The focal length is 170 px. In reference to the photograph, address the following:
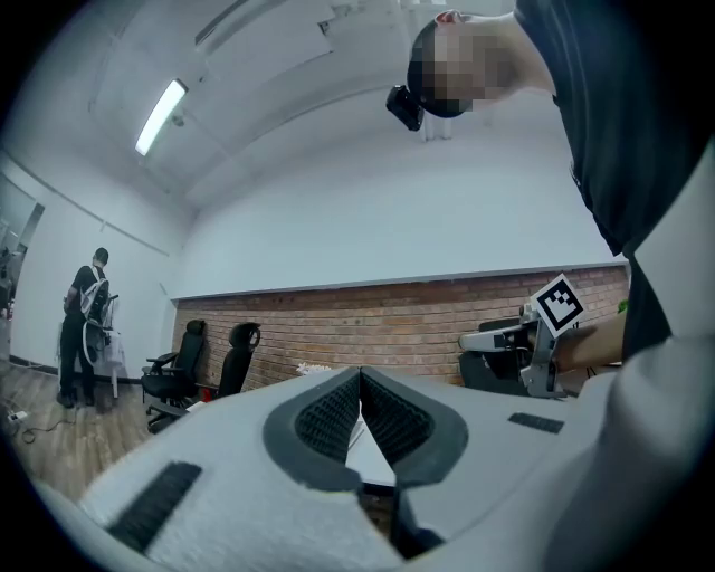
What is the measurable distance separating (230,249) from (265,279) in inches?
30.66

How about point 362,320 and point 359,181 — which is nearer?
point 362,320

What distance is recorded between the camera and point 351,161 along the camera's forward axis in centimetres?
141.5

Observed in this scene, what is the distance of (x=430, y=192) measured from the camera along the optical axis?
1.071 meters

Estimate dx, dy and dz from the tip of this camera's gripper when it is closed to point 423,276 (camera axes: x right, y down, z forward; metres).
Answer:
(0.361, -0.106, 0.806)

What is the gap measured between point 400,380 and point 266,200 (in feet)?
6.861

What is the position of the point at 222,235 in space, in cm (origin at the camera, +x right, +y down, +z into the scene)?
(-166.0, -62.0, 169.6)

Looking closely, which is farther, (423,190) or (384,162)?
(384,162)

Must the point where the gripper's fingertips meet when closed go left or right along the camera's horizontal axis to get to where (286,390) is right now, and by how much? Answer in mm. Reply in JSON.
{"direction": "left", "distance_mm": 45}

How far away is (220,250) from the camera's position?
1.605m

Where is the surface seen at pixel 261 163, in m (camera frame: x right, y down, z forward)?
(-1.279, -1.620, 1.768)

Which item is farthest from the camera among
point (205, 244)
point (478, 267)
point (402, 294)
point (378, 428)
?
point (205, 244)

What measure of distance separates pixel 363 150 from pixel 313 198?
0.742 m

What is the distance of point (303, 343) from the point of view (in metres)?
1.141

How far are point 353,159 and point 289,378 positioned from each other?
198.8 centimetres

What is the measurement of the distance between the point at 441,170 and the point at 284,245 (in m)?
1.408

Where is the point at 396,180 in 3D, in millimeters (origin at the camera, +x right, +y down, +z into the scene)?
(295, -833, 1191)

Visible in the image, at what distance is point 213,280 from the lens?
58.48 inches

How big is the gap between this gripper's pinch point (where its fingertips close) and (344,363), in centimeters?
101.7

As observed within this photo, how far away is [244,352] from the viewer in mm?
851

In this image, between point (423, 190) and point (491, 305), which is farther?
point (423, 190)

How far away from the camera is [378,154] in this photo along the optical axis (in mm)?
1350

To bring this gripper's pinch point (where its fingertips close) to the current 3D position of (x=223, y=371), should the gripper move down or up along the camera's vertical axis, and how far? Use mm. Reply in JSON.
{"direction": "down", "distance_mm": 385}

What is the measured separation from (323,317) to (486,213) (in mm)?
1321

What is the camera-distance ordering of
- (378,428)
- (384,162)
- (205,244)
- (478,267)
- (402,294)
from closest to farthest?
1. (378,428)
2. (478,267)
3. (402,294)
4. (384,162)
5. (205,244)

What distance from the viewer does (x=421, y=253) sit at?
956 millimetres

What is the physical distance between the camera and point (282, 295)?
4.337ft
